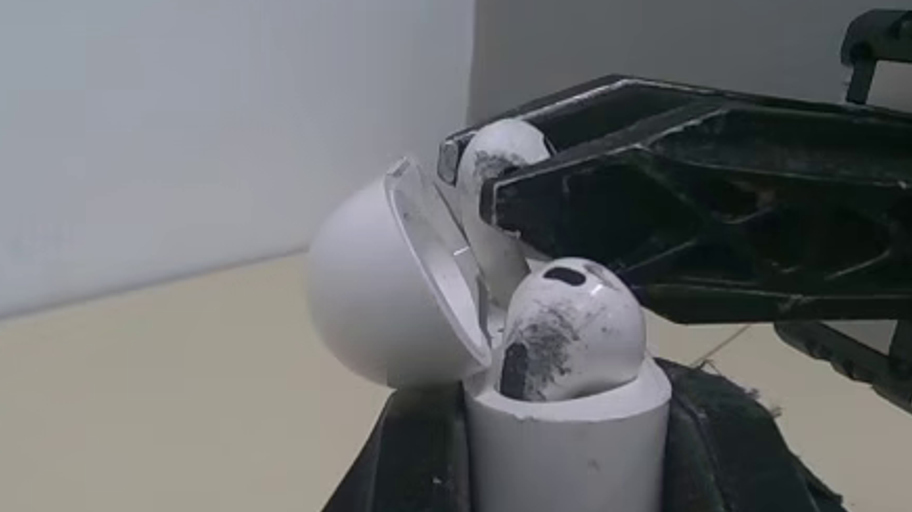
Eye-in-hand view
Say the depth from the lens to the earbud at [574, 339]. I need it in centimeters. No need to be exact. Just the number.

8

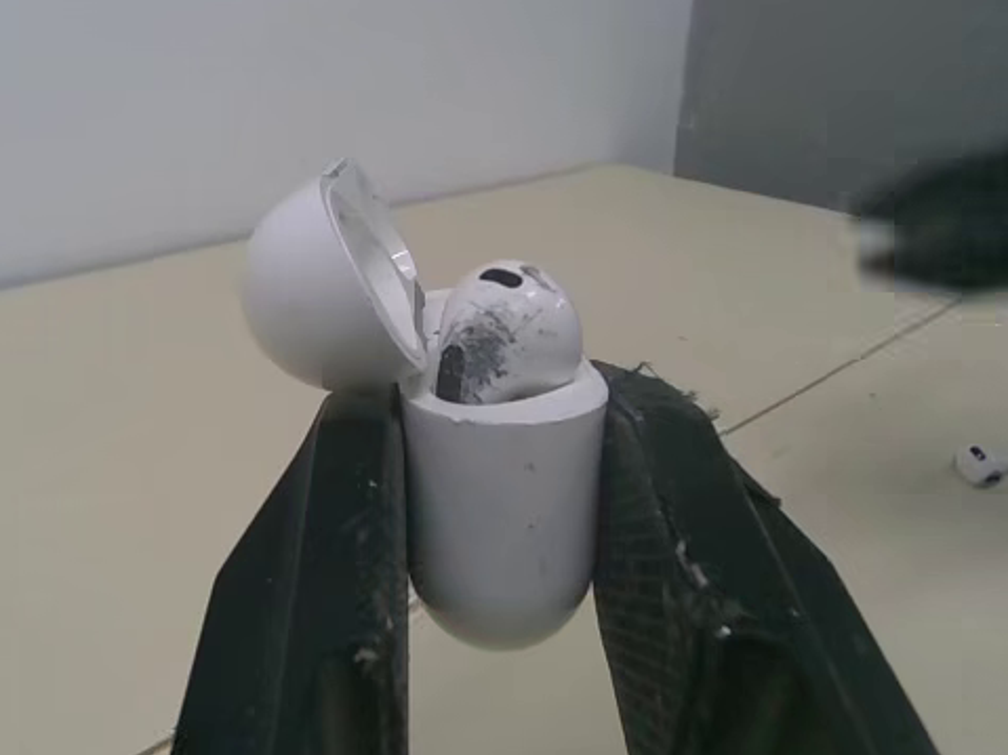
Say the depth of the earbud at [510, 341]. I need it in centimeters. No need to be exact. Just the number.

8

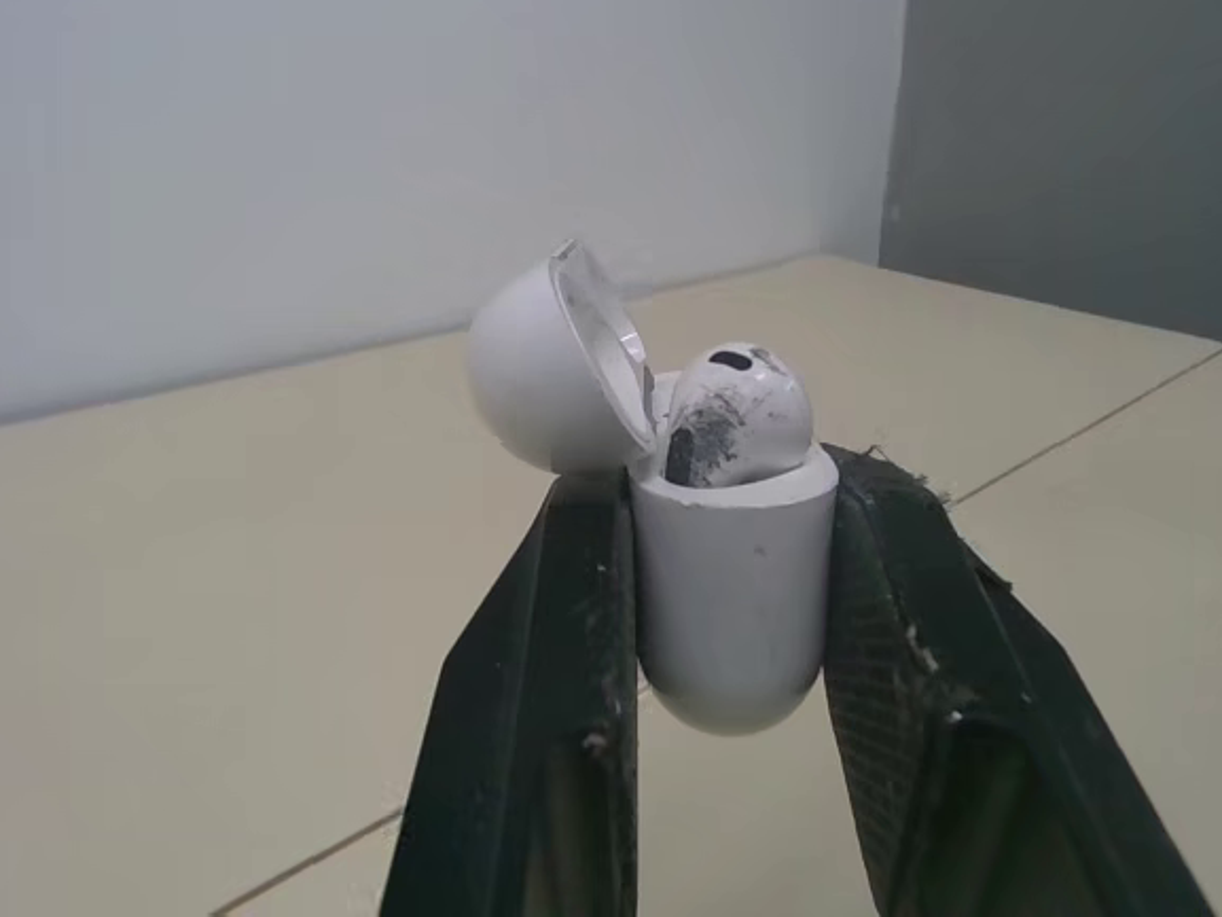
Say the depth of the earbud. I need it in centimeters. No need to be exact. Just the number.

8

